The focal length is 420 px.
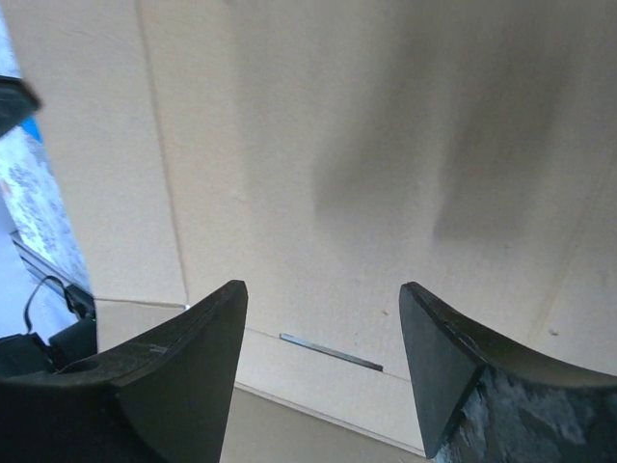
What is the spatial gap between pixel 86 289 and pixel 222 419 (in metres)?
0.534

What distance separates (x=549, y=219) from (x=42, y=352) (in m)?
0.543

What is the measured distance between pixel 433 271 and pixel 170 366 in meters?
0.138

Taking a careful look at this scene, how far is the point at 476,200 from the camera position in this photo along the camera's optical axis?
0.551ft

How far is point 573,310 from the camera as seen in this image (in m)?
0.161

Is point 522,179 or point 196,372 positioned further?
point 522,179

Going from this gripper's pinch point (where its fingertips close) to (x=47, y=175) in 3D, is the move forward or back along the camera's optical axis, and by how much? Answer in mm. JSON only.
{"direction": "forward", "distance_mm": 330}

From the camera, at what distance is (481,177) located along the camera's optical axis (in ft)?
0.536

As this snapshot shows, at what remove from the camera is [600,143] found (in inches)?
5.24

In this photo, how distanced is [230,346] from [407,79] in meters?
0.117

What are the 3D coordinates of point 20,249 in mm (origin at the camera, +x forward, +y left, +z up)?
(708, 480, -30)

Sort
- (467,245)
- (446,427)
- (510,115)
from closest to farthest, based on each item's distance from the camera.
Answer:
(446,427)
(510,115)
(467,245)

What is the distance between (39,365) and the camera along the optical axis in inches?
18.70

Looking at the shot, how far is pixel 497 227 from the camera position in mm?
168

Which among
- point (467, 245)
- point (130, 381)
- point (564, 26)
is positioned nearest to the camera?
point (130, 381)

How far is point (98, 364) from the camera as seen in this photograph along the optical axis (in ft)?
0.250

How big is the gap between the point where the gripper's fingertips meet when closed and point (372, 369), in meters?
0.113

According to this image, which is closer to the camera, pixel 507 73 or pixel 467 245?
pixel 507 73

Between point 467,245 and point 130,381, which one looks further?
point 467,245

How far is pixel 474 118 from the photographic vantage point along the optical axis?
154 mm

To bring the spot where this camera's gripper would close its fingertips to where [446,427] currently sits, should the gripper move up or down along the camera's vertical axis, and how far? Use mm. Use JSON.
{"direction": "down", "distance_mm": 24}

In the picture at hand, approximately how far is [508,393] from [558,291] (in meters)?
0.124

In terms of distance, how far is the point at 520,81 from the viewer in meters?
0.140

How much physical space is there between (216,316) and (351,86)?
11.1 cm

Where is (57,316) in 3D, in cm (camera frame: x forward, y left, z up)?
(70.9, 42.1, -14.3)

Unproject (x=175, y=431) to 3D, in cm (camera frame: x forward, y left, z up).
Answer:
(8.2, 2.6, -3.9)

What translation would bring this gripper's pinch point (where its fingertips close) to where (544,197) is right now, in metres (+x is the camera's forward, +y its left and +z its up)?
(0.003, -0.083, 0.033)
